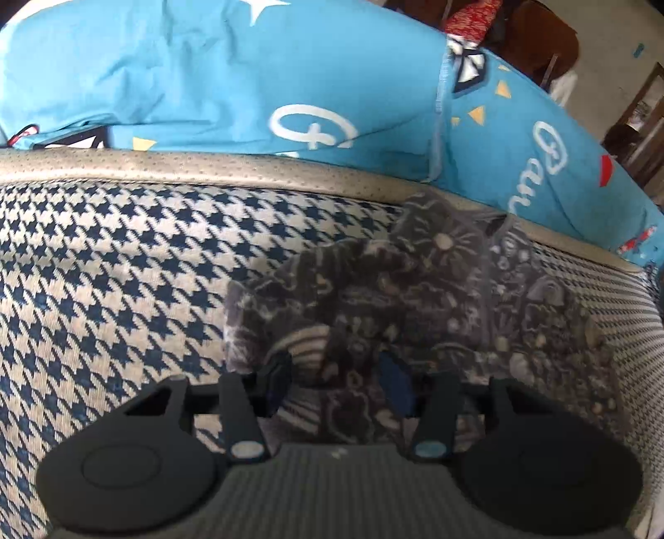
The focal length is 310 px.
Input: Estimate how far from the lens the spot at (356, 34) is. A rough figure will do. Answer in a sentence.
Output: The depth of the spot at (356, 34) is 20 centimeters.
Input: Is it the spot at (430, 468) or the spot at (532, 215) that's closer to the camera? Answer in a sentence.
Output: Out of the spot at (430, 468) and the spot at (532, 215), closest to the camera is the spot at (430, 468).
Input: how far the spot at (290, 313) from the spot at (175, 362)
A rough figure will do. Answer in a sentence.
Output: The spot at (290, 313) and the spot at (175, 362) sit about 8 centimeters from each other.
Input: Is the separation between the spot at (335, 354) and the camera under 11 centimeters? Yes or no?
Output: No
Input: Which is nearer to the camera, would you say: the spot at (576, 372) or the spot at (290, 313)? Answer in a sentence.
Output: Of the spot at (576, 372) and the spot at (290, 313), nearest the camera position is the spot at (290, 313).
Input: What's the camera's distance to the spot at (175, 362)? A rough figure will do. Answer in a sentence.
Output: Along the camera's viewing axis, the spot at (175, 362) is 16 centimeters out.
